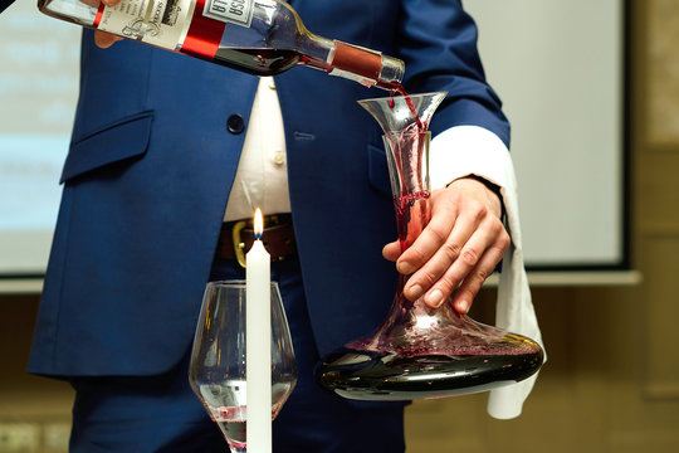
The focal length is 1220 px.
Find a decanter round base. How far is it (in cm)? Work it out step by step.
Pixel: (421, 373)
Edges: (318, 378), (540, 365)
Apparent span = sqrt((540 - 318)^2 + (378 - 365)^2) = 222 px
True span: about 18.9 cm
Depth = focal length * true span / apparent span = 1220 * 18.9 / 222 = 103.9 cm
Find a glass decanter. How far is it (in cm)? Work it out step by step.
Pixel: (414, 325)
Edges: (399, 98), (431, 395)
Apparent span = sqrt((431 - 399)^2 + (395 - 98)^2) = 299 px
True span: about 26.5 cm
Depth = focal length * true span / apparent span = 1220 * 26.5 / 299 = 108.1 cm
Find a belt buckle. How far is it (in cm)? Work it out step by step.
Pixel: (239, 242)
Edges: (238, 222), (242, 267)
Apparent span = sqrt((242 - 238)^2 + (267 - 222)^2) = 45 px
True span: about 5.4 cm
Depth = focal length * true span / apparent span = 1220 * 5.4 / 45 = 146.4 cm
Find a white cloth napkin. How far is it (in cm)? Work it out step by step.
Pixel: (513, 277)
Edges: (468, 126), (521, 410)
Apparent span = sqrt((521 - 468)^2 + (410 - 126)^2) = 289 px
True span: about 31.8 cm
Depth = focal length * true span / apparent span = 1220 * 31.8 / 289 = 134.2 cm
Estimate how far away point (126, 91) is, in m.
1.472
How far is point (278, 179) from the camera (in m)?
1.448
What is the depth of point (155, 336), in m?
1.435
